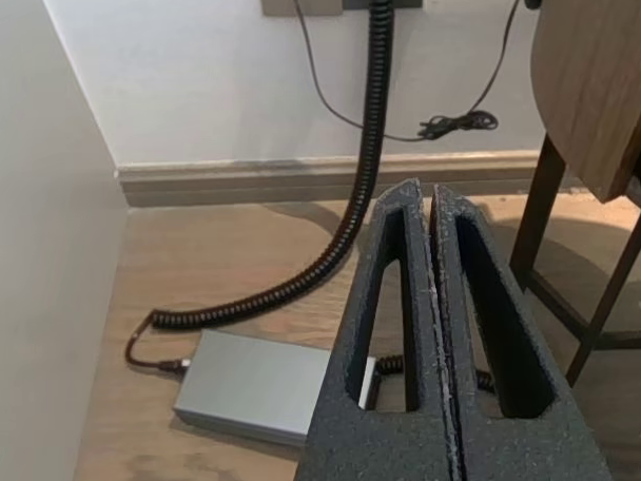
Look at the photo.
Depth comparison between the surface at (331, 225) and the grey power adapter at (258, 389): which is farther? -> The surface at (331, 225).
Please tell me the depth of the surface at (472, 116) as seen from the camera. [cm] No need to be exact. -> About 84 cm.
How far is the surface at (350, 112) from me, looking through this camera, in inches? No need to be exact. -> About 33 in.
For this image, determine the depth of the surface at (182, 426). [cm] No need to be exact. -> About 77 cm.
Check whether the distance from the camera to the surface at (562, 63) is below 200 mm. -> No.
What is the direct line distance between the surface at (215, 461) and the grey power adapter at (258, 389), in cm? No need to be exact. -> About 10 cm.
